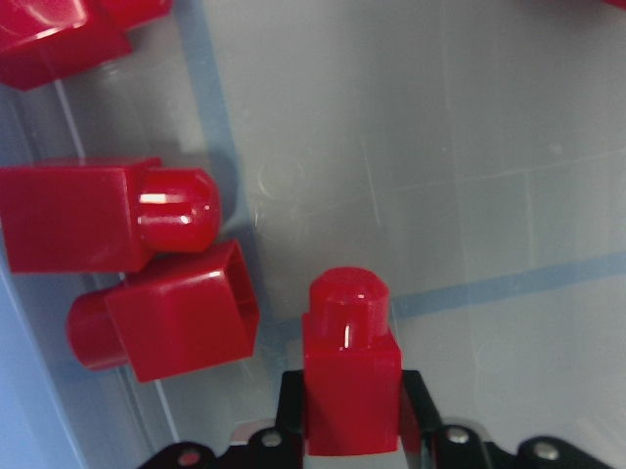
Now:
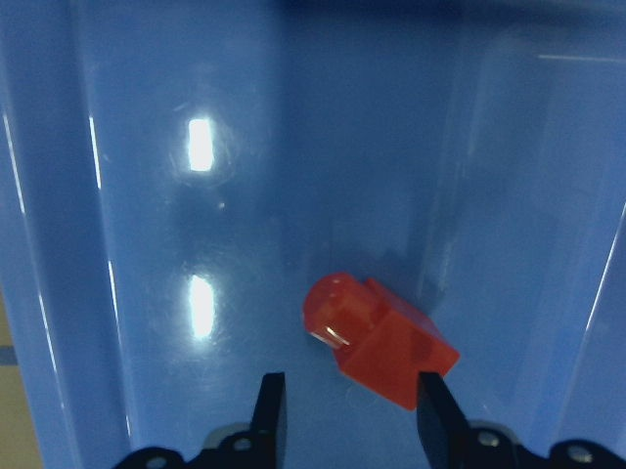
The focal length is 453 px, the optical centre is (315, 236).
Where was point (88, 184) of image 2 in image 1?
out of view
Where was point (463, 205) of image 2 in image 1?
out of view
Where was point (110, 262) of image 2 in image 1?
out of view
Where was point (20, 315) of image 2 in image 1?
out of view
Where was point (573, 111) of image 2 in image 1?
out of view
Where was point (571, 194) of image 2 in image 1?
out of view
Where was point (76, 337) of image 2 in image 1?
out of view
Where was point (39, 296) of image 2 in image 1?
out of view
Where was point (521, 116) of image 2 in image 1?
out of view
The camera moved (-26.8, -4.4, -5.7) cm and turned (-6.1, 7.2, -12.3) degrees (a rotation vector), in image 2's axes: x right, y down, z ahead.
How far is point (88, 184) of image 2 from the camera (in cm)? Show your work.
Same point in image 1: out of view, so can't triangulate
Estimated depth ≈ 16.1 cm
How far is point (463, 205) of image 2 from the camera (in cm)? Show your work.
Same point in image 1: out of view, so can't triangulate
Estimated depth ≈ 18.6 cm
